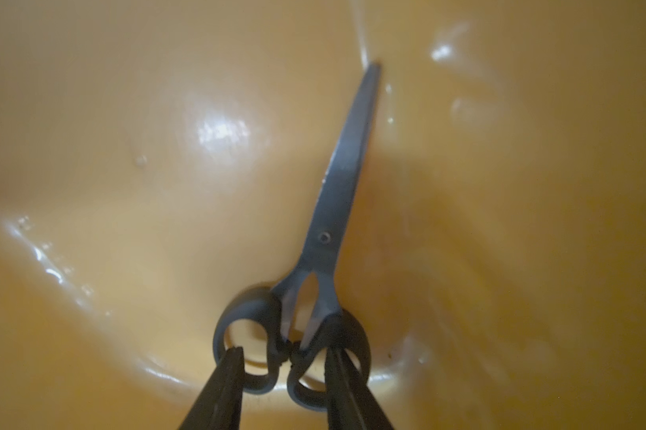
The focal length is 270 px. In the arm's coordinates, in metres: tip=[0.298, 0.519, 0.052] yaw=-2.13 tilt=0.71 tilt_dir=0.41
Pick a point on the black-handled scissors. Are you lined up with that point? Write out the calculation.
Black-handled scissors: at (265, 305)
Spot straight below the gripper: (302, 341)
Offset right in the picture ≈ -0.010 m
Offset up in the picture ≈ 0.015 m
Picture right, in the arm's axes = (cos(yaw), sin(yaw)) = (cos(-2.13), sin(-2.13)) = (-0.531, -0.848)
Picture up, in the arm's axes = (-sin(yaw), cos(yaw)) = (0.848, -0.531)
Move = offset right × picture right + offset up × picture up = -0.010 × (-0.531, -0.848) + 0.015 × (0.848, -0.531) = (0.018, 0.001) m
New position = tip + move = (0.298, 0.519) + (0.018, 0.001) = (0.316, 0.520) m
Length of the move = √(0.018² + 0.001²) = 0.018 m
Lined up (within 0.02 m)? 0.018 < 0.02, so yes
